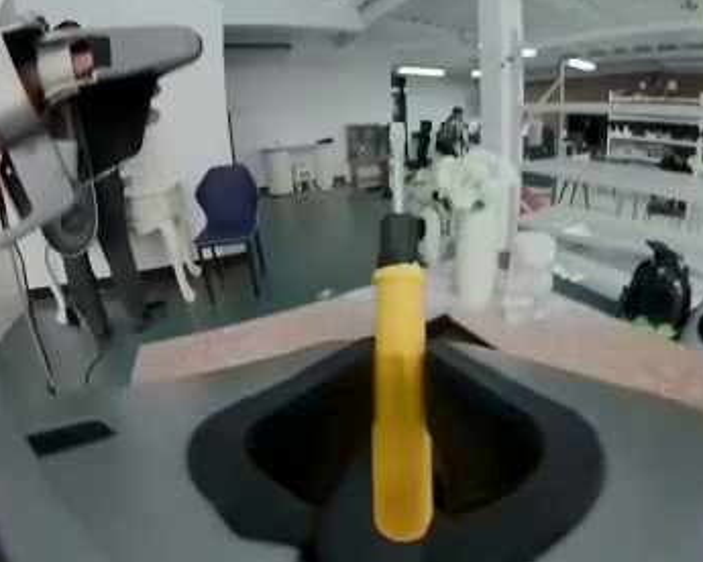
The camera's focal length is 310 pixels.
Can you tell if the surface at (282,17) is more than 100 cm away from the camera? yes
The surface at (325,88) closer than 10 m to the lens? yes
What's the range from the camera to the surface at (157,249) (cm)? 235
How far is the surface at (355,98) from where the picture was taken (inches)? 190
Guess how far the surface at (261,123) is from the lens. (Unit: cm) 445
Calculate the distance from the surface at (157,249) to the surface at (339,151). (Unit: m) 3.73
